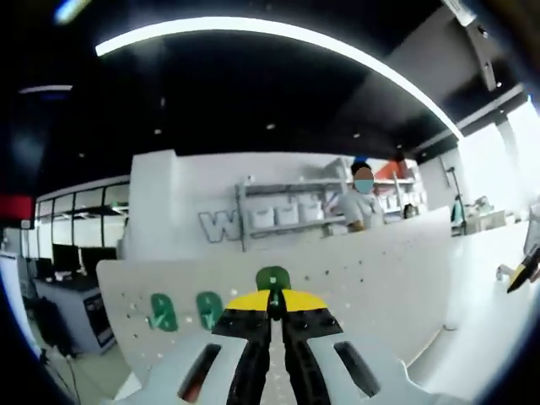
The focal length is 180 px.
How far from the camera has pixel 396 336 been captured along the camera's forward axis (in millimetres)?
197

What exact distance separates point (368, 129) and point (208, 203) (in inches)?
116.12

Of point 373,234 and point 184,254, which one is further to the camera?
point 184,254

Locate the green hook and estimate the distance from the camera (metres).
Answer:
(272,278), 0.115 metres

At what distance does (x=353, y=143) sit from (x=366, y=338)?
345.0 cm

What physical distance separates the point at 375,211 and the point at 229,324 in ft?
5.025

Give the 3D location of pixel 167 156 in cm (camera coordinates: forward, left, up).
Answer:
(224.3, 154.9, 73.6)

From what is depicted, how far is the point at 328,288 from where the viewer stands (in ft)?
0.605

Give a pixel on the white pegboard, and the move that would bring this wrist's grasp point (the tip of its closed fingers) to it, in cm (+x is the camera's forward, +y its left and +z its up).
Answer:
[380,270], offset (8.4, -15.4, -3.9)

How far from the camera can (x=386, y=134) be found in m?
2.805

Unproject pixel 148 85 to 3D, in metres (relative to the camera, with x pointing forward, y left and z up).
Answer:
(1.210, 1.309, 1.270)

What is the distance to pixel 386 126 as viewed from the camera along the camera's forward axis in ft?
8.492

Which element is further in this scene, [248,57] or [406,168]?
[406,168]

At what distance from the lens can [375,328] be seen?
190mm

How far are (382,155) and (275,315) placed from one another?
14.676 ft

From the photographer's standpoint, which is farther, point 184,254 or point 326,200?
point 326,200

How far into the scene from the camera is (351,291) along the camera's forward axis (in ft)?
0.626

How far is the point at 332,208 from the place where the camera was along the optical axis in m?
2.801

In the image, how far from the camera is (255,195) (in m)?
2.757
